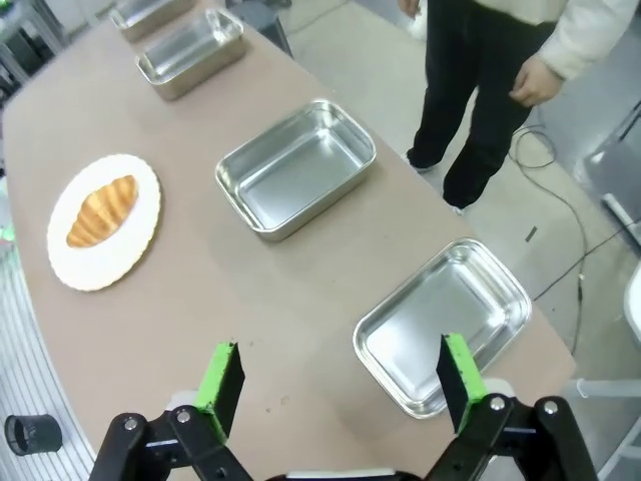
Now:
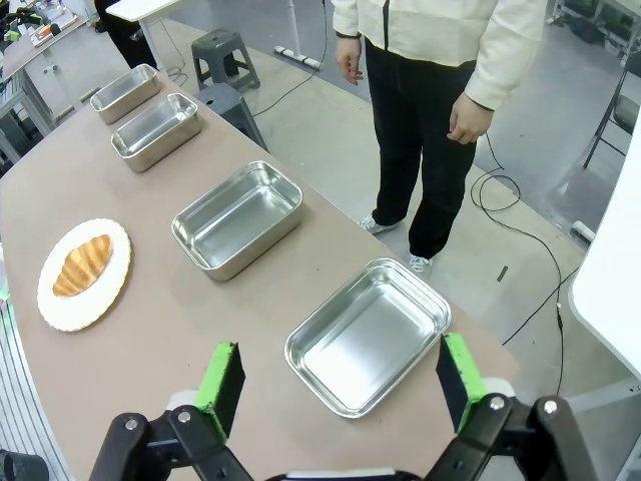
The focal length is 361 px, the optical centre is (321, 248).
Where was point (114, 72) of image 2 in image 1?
out of view
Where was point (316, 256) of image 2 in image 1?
[384, 221]
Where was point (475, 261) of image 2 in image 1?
[505, 216]
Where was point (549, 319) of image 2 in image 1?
[570, 289]
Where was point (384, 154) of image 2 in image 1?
[430, 94]
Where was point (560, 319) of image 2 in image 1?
[580, 291]
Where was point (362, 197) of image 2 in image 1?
[398, 132]
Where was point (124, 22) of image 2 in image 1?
out of view
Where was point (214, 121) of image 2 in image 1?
[261, 45]
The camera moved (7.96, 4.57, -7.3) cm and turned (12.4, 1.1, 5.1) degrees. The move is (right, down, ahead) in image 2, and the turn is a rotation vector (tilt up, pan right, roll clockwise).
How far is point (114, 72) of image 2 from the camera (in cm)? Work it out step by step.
Match in image 1: out of view, so can't triangulate
Depth by eye ≈ 280.7 cm
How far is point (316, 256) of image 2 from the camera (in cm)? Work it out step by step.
Match in image 1: (384, 221)
Lens distortion: small
Without the rotation = (384, 221) rotated by (-12.4, -1.1, -5.1) degrees = (378, 294)
Disparity in x = 378 - 316 = 62 px
Pixels from centre = 378 - 321 = 57 px
Depth = (focal length × move right - pixels from centre × move ahead) / disparity = (361 × 7.96 - 57 × (-7.3)) / 62 = (2873.56 - (-416.1)) / 62 = 3289.66 / 62 = 53.1 cm
